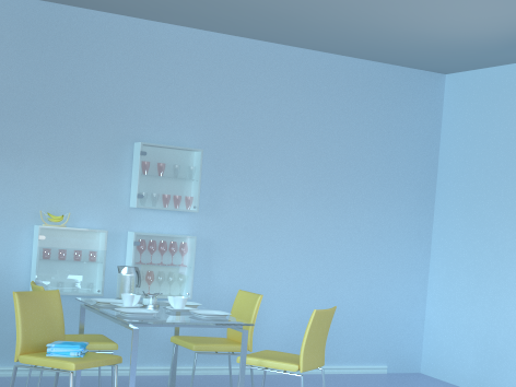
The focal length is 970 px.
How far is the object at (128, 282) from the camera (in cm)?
621.8
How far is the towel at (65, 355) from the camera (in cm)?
522.3
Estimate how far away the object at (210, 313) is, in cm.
576.3
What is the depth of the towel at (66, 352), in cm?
522.7
